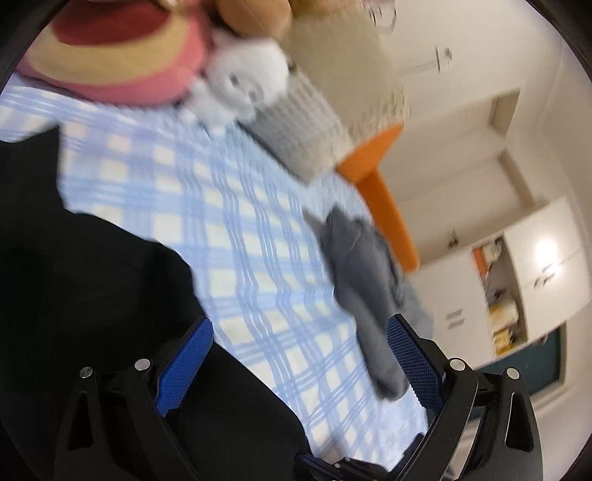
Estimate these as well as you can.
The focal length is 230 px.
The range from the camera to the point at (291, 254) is 1.1 feet.
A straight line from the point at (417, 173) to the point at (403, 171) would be 0.6 feet long.
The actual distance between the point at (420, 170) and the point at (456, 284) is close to 4.0 feet.
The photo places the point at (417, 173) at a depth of 6.7 feet.
